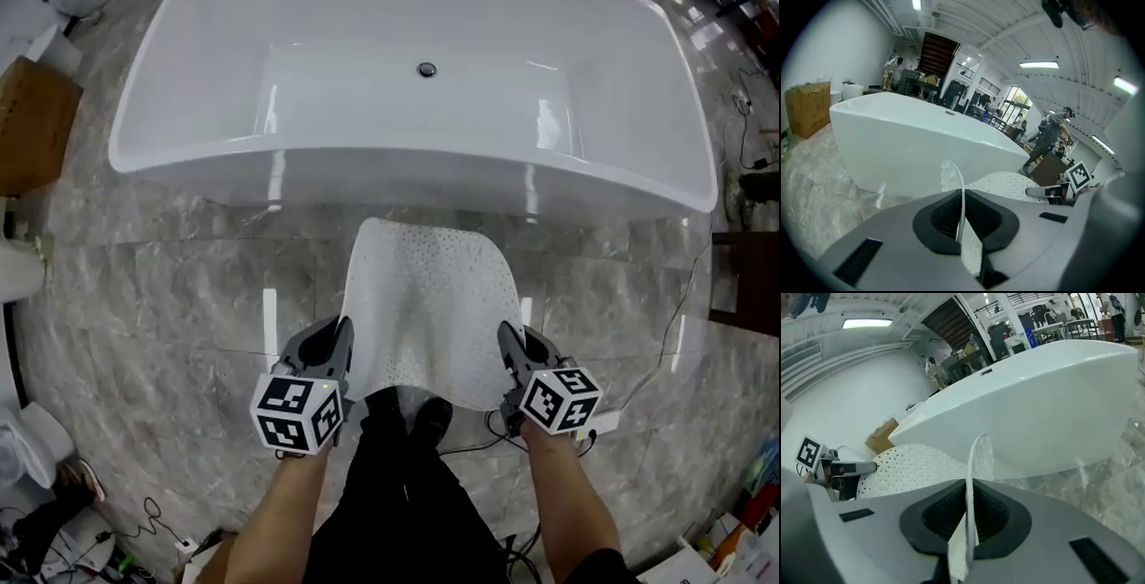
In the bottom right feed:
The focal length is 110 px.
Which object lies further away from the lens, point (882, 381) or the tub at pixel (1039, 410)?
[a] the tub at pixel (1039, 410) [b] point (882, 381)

b

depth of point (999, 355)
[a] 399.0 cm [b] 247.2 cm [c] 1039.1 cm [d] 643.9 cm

b

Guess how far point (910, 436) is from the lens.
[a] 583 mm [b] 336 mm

a

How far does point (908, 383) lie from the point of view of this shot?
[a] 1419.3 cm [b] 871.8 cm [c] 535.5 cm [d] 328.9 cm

d

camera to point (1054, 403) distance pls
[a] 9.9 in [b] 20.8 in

a

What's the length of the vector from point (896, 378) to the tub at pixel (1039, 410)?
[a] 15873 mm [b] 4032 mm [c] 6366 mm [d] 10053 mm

b

